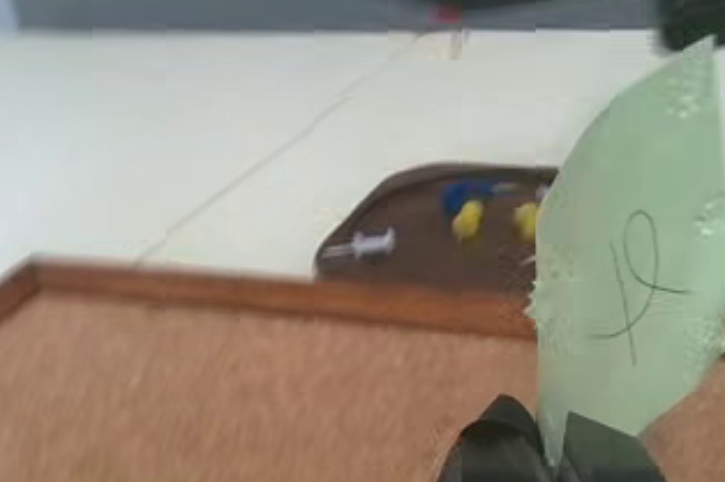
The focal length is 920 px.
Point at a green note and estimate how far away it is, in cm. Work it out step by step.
Location: (638, 257)
Edge pixels: (621, 94), (643, 427)
Apparent size = √((643 − 621)² + (427 − 94)²) = 334 px
Actual size ≈ 4.3 cm
Depth = focal length × actual size ÷ apparent size = 920 × 4.3 ÷ 334 = 11.8 cm
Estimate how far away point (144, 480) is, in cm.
20.8
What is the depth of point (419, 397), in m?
0.226
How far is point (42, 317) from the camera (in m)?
0.279
